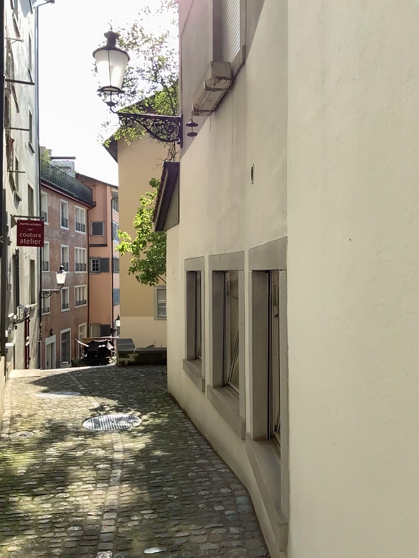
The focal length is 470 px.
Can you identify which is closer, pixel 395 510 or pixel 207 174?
pixel 395 510

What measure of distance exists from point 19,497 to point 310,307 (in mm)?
2841

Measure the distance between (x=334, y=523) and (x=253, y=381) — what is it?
1851mm

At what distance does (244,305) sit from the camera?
334 centimetres

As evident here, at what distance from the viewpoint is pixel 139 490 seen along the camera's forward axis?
351cm

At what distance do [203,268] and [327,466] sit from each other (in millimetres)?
3491

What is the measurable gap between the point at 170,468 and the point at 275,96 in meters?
3.08

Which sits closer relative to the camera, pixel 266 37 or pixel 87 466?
pixel 266 37

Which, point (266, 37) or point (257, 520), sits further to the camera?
point (257, 520)

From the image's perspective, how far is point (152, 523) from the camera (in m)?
2.98

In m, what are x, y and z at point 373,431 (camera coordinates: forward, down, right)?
(1.14, 0.38, 0.40)

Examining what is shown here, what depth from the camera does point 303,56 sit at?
1.80 m

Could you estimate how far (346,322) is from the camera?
4.40 feet

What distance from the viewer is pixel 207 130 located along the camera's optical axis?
15.6 ft

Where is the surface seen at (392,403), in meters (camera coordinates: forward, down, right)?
(1.02, 0.28, 0.40)

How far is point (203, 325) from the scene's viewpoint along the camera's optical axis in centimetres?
493

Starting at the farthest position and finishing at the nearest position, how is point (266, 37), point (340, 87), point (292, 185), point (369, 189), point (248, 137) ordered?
point (248, 137), point (266, 37), point (292, 185), point (340, 87), point (369, 189)

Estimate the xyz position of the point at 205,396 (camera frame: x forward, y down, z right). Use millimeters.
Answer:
(4809, 1234, -54)

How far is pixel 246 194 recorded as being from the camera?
3326 mm

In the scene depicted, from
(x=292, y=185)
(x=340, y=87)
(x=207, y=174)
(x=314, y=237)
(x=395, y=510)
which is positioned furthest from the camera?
(x=207, y=174)

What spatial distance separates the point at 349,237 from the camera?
4.34 feet

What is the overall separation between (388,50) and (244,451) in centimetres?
280

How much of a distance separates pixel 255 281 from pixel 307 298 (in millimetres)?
1514
